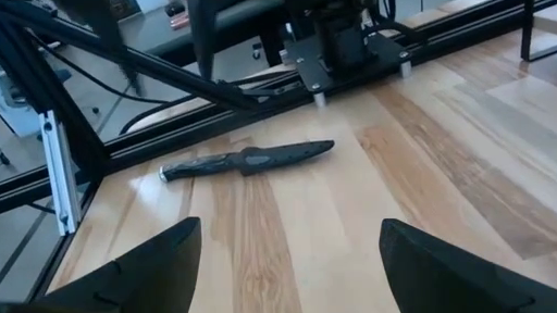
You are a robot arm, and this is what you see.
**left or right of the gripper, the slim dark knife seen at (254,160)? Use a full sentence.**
Relative to the gripper, the slim dark knife seen at (254,160) is on the left.

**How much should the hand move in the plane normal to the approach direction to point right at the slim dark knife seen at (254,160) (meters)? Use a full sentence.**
It's 0.015 m left and 0.058 m down in the gripper's frame.

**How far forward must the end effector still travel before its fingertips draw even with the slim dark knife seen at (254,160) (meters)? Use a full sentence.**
The axial distance from the jaws to the slim dark knife seen at (254,160) is 0.241 m.

